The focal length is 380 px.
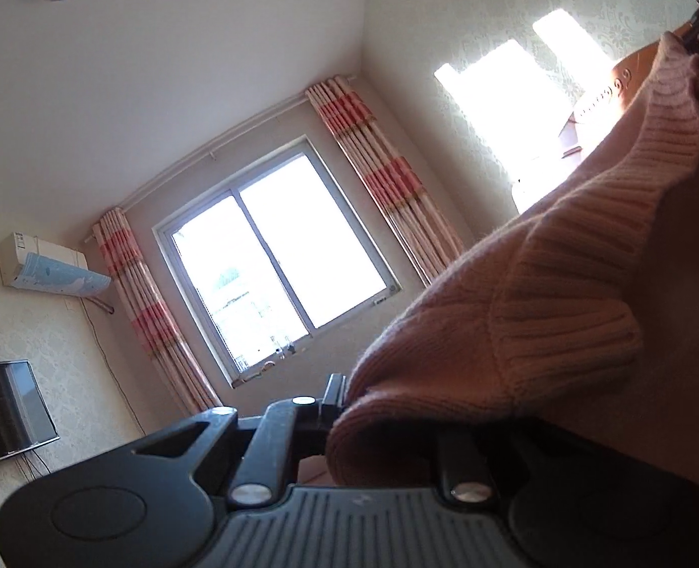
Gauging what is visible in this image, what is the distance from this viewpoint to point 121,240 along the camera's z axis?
99.13 inches

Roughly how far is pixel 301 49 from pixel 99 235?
81.99 inches

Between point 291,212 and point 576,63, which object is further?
point 291,212

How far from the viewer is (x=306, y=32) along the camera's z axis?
2.034 metres

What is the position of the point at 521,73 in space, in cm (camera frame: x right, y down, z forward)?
(71.6, -89.8, 128.9)

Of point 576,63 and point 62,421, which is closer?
point 576,63

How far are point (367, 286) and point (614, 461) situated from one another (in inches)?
105.63

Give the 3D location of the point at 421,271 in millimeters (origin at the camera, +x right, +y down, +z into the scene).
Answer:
(485, -88, 2517)

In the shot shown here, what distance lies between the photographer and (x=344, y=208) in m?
2.753

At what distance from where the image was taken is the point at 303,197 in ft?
9.170

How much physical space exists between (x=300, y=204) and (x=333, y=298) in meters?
0.756

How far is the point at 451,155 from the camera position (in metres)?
2.335

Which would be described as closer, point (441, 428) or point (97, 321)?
point (441, 428)

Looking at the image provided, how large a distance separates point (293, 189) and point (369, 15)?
1432mm

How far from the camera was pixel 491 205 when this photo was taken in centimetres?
221.4

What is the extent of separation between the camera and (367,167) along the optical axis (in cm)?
258.9

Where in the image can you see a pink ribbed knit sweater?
(556, 288)

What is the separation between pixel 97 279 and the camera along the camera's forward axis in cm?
218.4
